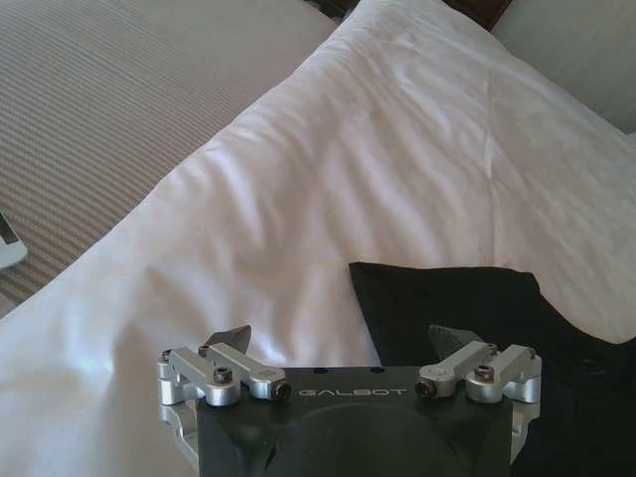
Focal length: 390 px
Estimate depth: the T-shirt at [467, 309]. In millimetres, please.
Measured from the camera, the T-shirt at [467, 309] is 337 mm away.
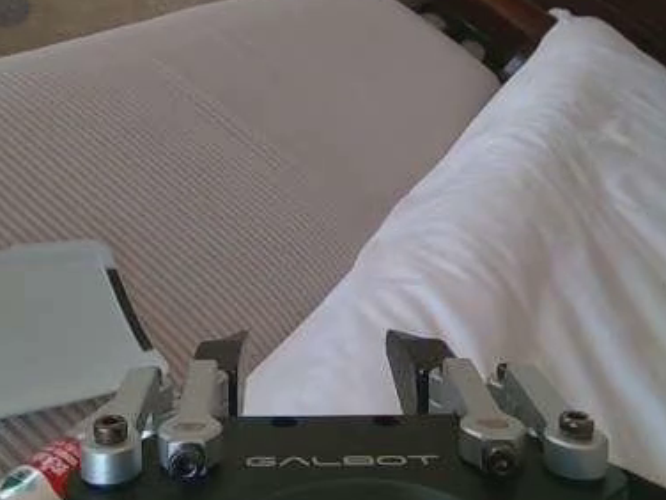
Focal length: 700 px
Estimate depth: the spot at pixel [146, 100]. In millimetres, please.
Measured from the camera, the spot at pixel [146, 100] is 782 mm away.
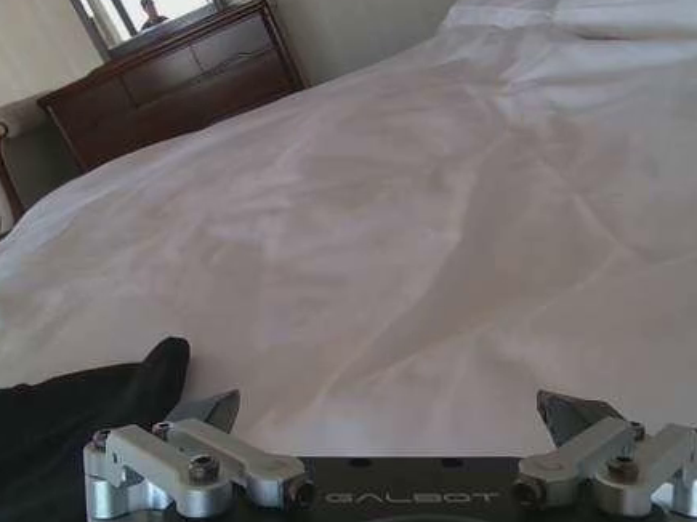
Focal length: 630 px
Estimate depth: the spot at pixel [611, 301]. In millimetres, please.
Measured from the camera, the spot at pixel [611, 301] is 287 mm away.
